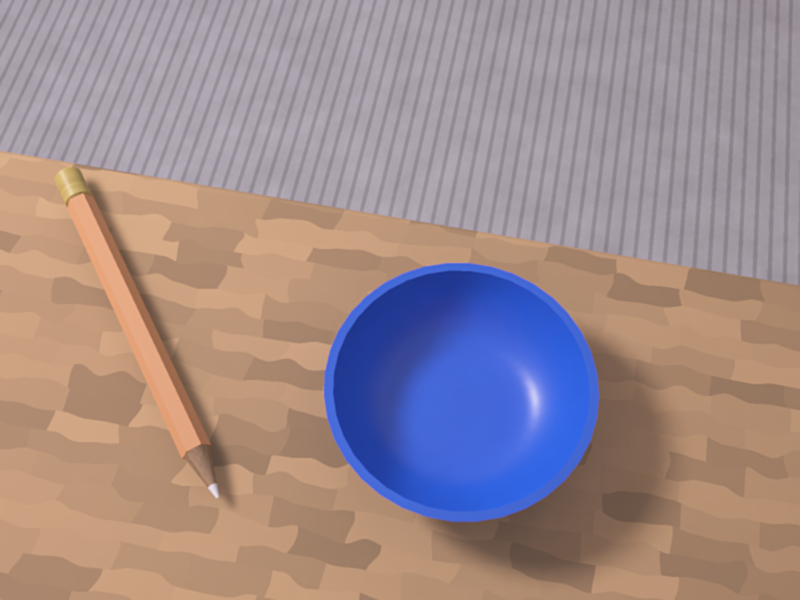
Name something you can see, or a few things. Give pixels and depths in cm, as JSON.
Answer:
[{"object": "pencil", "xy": [138, 326], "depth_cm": 33.4}]

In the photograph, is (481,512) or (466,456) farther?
(466,456)

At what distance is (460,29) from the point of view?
158.0cm

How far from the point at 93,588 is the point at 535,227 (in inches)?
45.95

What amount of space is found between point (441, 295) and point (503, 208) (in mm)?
1114

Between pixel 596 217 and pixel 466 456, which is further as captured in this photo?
pixel 596 217

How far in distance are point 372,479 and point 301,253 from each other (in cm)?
10.3

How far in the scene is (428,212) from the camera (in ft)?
4.675

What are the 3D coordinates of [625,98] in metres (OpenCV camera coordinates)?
(0.364, -0.325, 1.516)

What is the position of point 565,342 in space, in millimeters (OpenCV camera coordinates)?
(56, 14, 318)

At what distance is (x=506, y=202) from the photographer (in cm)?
143.2

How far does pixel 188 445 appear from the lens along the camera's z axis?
315 millimetres

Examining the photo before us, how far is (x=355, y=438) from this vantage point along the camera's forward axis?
12.14 inches

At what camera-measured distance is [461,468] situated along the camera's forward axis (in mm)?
317

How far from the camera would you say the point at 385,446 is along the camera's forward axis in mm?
317

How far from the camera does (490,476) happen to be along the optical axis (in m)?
0.314

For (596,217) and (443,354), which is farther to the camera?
(596,217)

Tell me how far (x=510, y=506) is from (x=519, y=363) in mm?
60
